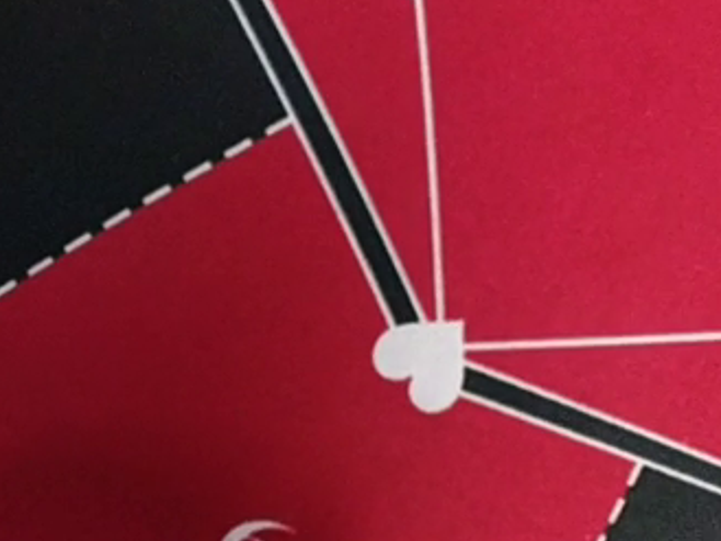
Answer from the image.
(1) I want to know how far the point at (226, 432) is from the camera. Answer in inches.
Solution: 5 inches.
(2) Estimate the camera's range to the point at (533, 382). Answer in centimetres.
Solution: 13 centimetres.
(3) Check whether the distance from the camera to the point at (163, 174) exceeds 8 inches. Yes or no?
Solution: No.
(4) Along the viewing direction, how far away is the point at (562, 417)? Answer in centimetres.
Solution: 13 centimetres.
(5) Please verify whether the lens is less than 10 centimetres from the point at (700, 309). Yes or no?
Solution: No.
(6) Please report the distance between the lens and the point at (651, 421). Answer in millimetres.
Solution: 128 millimetres.
